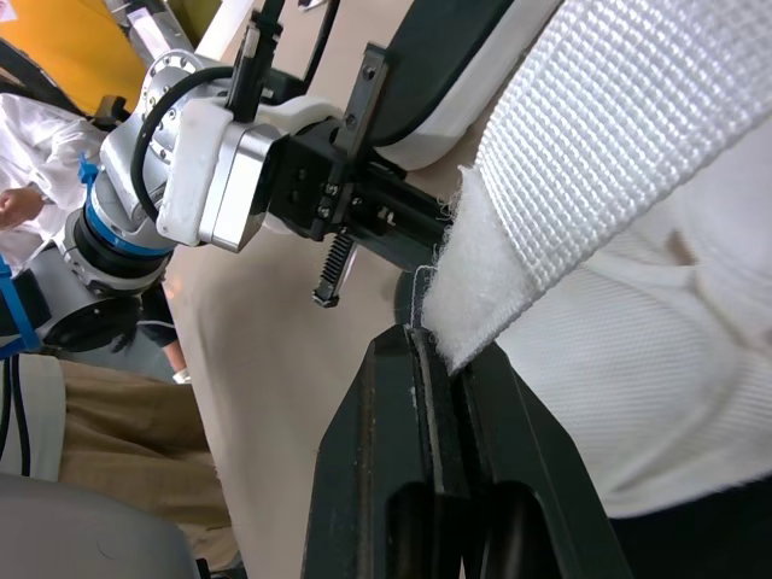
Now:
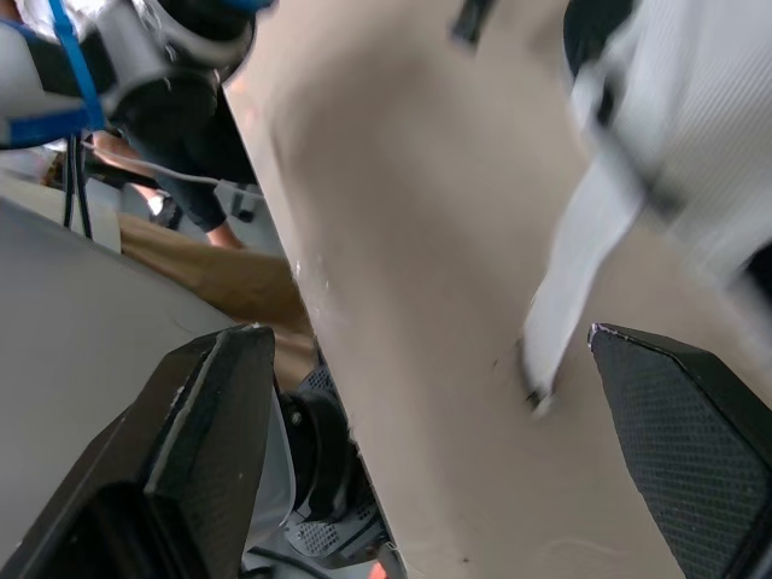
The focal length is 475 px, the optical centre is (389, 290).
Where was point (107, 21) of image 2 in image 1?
[40, 264]
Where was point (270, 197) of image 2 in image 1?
[198, 384]
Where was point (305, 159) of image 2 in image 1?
[225, 352]
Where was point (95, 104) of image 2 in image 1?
[32, 334]
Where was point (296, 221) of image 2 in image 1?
[219, 410]
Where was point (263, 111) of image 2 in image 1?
[191, 299]
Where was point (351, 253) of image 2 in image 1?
[264, 448]
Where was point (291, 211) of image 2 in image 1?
[215, 400]
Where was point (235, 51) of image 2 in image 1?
[156, 274]
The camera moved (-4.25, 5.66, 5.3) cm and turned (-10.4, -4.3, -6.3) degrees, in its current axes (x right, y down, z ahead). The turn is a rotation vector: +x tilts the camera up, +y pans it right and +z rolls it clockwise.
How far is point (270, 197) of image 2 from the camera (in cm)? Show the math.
Match in image 1: (198, 384)
Lens distortion: small
Corrected for the turn = (198, 384) rotated by (10.4, 4.3, 6.3) degrees = (237, 277)
Shift in y = 277 − 197 = 80 px
Pixels from centre = 277 − 290 = -13 px
Depth = (focal length × move down − pixels from centre × move ahead) ÷ shift = (475 × 5.66 − (-13) × 5.3) ÷ 80 = (2688.5 − (-68.9)) ÷ 80 = 2757.4 ÷ 80 = 34.5 cm
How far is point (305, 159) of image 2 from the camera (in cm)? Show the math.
Match in image 1: (225, 352)
Lens distortion: small
Corrected for the turn = (225, 352) rotated by (10.4, 4.3, 6.3) degrees = (264, 249)
Shift in y = 249 − 159 = 90 px
Pixels from centre = 249 − 290 = -41 px
Depth = (focal length × move down − pixels from centre × move ahead) ÷ shift = (475 × 5.66 − (-41) × 5.3) ÷ 90 = (2688.5 − (-217.3)) ÷ 90 = 2905.8 ÷ 90 = 32.3 cm
